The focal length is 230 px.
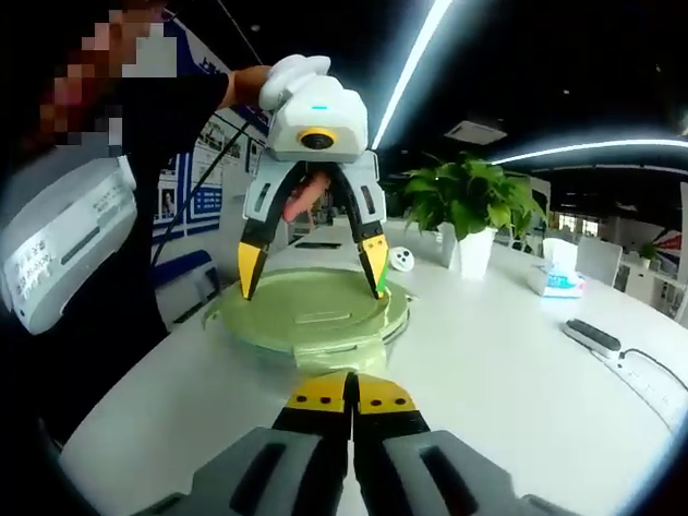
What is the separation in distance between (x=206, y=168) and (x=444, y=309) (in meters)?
2.37

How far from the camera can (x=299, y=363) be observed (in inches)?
4.76

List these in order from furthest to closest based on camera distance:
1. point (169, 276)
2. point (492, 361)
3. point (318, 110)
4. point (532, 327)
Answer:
point (169, 276) > point (532, 327) > point (492, 361) > point (318, 110)

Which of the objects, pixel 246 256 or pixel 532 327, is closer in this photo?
pixel 246 256

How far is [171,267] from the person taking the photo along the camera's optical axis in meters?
1.50

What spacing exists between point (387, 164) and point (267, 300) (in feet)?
20.11

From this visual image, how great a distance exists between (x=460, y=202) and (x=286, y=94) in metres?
0.47

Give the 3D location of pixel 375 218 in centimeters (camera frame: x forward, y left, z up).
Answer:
(20.1, -2.8, 3.5)

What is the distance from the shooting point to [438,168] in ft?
1.59

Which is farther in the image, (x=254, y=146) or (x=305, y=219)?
(x=305, y=219)

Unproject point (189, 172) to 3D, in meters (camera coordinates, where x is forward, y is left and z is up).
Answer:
(1.602, 1.373, 0.757)

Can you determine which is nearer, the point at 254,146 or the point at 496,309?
the point at 496,309

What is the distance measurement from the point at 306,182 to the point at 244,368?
0.20m

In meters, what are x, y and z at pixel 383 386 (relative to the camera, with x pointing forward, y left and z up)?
(0.091, -0.017, -0.057)

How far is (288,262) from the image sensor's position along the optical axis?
625 millimetres

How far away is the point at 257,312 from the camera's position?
17.0cm

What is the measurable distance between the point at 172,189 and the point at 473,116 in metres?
4.22

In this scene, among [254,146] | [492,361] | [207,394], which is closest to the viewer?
[207,394]

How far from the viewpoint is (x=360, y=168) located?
0.646 ft

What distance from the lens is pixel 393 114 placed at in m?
3.36

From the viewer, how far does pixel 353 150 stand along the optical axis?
16.5 centimetres

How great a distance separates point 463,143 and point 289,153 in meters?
5.39

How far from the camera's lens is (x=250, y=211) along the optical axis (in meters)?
0.19
